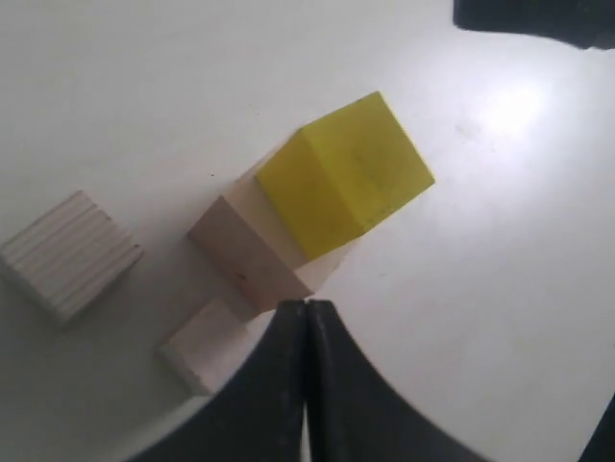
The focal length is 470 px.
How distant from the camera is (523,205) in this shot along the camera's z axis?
0.50 metres

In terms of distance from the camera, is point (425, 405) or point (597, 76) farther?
point (597, 76)

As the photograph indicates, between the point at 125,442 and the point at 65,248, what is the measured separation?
0.12m

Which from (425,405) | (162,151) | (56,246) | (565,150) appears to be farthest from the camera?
(565,150)

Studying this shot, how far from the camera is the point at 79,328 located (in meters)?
0.28

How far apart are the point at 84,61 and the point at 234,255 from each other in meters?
0.18

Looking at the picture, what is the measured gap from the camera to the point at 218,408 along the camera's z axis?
71 mm

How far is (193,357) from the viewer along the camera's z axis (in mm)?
265

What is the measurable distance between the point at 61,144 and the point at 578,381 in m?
0.49

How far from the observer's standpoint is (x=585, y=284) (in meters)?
0.51

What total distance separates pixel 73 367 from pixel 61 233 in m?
0.08

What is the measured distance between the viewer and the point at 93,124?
0.32m

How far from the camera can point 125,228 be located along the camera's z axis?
1.008 ft

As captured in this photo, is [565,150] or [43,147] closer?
[43,147]

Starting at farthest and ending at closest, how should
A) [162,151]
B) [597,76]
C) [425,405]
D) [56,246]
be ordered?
[597,76] > [425,405] > [162,151] > [56,246]

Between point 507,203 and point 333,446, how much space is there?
478 millimetres

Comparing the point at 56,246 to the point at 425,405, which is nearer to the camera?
the point at 56,246

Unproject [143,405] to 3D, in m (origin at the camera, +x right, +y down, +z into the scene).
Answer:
(-0.095, 0.114, 0.279)

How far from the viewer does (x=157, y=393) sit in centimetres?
28.4

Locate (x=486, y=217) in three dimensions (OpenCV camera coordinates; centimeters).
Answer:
(17.9, 0.8, 47.1)

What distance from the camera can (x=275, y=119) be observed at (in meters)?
0.39

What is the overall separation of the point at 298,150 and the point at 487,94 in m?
0.39

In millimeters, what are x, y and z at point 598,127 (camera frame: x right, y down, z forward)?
(382, -107, 624)
